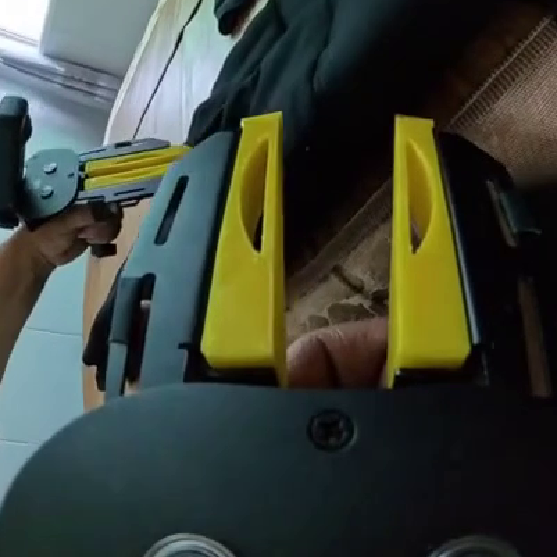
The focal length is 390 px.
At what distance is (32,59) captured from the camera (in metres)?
2.422

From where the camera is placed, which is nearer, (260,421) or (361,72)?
(260,421)

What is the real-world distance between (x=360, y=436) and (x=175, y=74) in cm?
102.1

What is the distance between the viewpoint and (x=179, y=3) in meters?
1.069

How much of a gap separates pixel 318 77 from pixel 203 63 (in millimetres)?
632

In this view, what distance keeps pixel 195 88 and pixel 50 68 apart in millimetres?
2712

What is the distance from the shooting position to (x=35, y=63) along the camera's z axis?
2.441m

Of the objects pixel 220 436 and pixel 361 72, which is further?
pixel 361 72

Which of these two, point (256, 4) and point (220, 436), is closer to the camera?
point (220, 436)

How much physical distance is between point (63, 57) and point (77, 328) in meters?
2.055

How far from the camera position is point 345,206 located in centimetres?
26.4

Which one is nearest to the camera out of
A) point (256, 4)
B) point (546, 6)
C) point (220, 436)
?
point (220, 436)

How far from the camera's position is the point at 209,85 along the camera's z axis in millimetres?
635

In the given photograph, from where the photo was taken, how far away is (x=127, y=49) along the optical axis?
2.446m

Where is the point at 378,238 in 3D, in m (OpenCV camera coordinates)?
(0.070, -0.027, 0.267)

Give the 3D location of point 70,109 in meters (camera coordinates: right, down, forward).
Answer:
(-1.758, -1.218, 2.734)

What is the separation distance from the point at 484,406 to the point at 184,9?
1.268 meters

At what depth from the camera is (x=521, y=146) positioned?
185 mm

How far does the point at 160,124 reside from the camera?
917 millimetres

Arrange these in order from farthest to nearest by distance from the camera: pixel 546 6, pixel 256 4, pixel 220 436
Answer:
pixel 256 4, pixel 546 6, pixel 220 436

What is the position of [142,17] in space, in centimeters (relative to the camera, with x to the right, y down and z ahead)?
(-105.6, -173.3, 222.9)

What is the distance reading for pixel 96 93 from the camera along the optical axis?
8.893 ft
